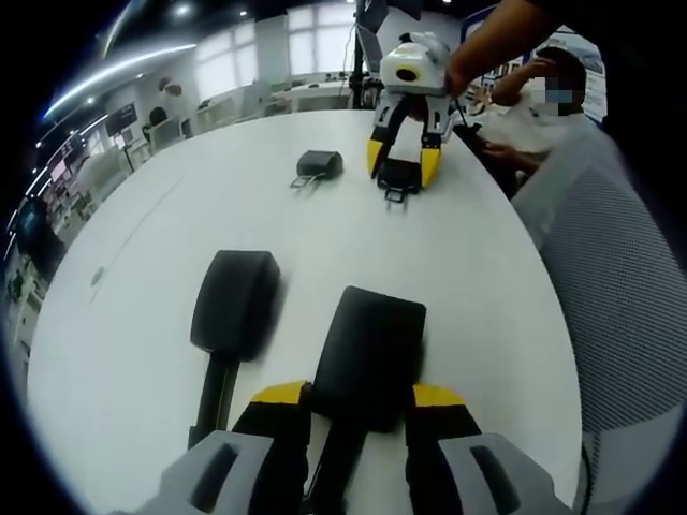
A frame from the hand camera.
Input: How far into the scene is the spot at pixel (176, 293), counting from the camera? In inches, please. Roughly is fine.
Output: Approximately 6 in.
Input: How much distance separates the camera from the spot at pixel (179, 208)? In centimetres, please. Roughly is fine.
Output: Approximately 24 cm.
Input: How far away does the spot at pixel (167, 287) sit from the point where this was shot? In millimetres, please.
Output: Approximately 160 mm.
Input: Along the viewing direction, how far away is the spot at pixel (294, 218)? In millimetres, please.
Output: Approximately 212 mm.
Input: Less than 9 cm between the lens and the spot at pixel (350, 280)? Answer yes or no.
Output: No.
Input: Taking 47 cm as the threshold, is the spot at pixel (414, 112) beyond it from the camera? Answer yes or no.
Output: No.
